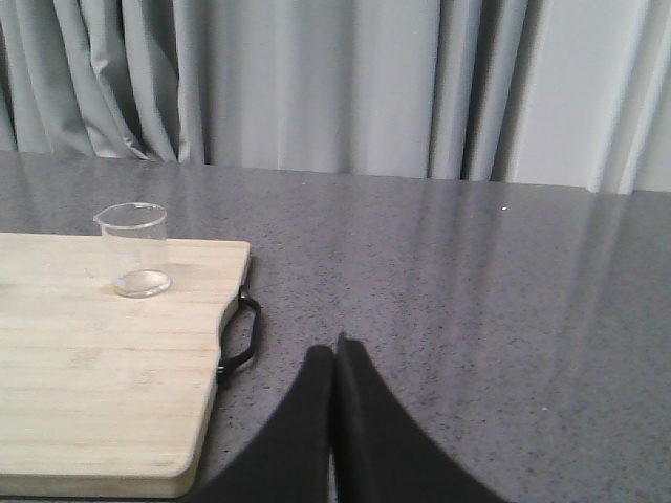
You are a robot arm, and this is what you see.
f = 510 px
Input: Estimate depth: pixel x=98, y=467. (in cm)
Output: around 25.0 cm
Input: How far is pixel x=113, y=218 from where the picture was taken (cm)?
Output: around 39.4 cm
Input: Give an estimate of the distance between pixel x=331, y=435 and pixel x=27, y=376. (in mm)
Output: around 293 mm
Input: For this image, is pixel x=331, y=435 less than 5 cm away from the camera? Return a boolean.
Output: false
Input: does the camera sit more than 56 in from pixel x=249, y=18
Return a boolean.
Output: false
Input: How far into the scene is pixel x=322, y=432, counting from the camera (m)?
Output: around 0.078 m
